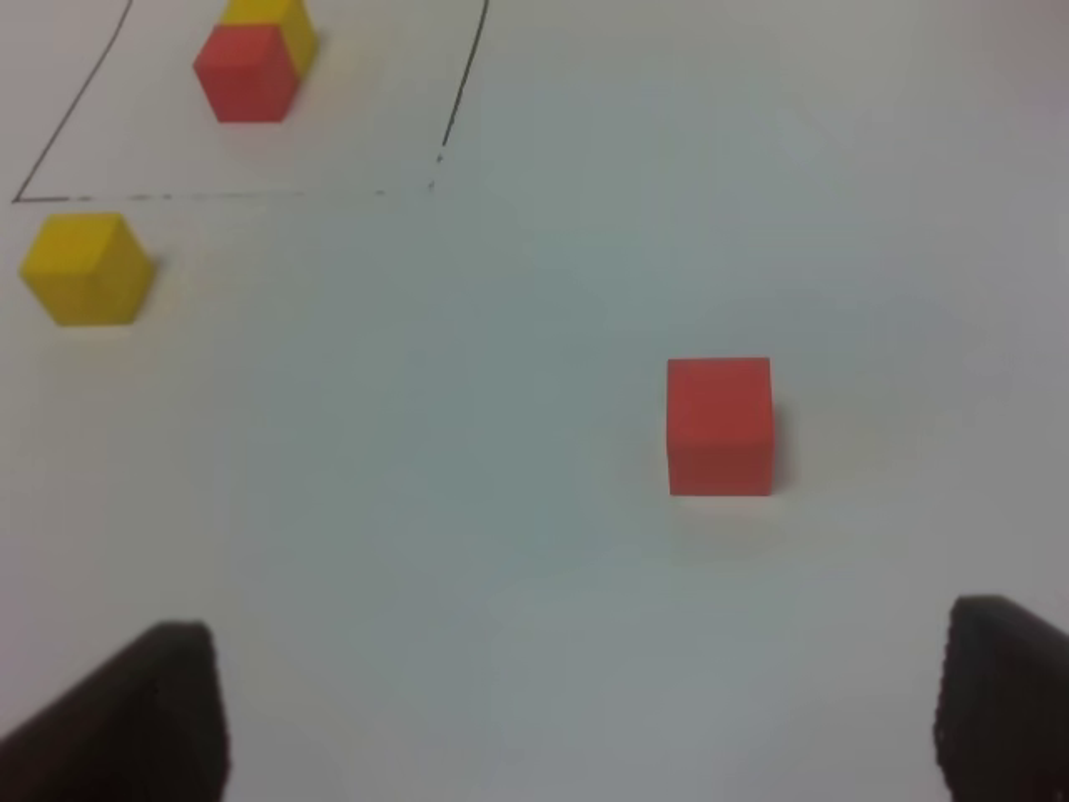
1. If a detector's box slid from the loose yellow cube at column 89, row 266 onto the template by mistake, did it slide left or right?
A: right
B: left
A
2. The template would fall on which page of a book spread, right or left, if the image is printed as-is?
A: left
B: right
A
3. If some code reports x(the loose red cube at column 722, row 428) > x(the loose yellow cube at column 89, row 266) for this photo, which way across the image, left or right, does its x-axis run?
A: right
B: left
A
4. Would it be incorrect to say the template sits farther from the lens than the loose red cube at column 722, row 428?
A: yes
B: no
B
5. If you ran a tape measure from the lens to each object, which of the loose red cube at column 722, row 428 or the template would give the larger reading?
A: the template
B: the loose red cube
A
